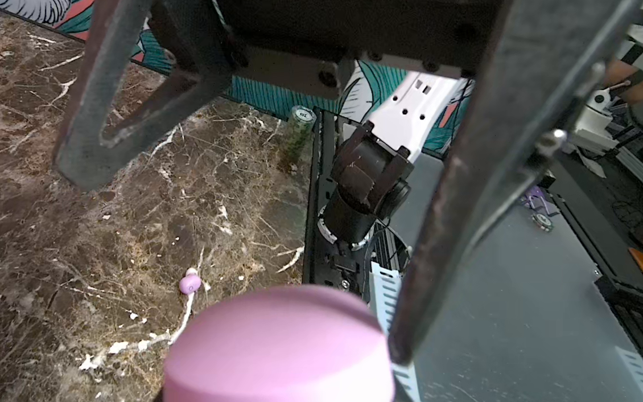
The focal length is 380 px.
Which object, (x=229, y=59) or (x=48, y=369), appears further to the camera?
(x=48, y=369)

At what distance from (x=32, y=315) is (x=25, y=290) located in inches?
0.98

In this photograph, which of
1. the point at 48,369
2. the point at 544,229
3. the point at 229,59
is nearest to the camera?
the point at 229,59

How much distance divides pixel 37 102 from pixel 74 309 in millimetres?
301

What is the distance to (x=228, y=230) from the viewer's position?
45.9cm

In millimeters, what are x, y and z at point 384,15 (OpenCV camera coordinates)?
(19, -53, 113)

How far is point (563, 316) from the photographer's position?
60.5 cm

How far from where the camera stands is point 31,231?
353 millimetres

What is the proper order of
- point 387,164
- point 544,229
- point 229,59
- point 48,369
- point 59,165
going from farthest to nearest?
point 544,229, point 387,164, point 48,369, point 229,59, point 59,165

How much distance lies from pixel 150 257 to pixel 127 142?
0.30m

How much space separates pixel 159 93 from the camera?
13.4cm

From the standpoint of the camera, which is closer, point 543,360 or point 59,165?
point 59,165

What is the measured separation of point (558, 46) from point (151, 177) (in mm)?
470

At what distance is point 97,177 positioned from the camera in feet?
0.37

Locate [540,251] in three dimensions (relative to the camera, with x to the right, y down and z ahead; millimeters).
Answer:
(361, 73, 704)

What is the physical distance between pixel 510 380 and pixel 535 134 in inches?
19.24

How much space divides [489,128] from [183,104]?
10.6cm

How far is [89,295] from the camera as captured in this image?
339 mm

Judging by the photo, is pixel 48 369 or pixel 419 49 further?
pixel 48 369

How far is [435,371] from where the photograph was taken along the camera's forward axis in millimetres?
446

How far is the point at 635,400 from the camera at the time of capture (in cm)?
54.8

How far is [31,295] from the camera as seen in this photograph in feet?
1.04

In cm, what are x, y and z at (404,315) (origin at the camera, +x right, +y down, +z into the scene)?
(1.4, 1.8, 7.0)
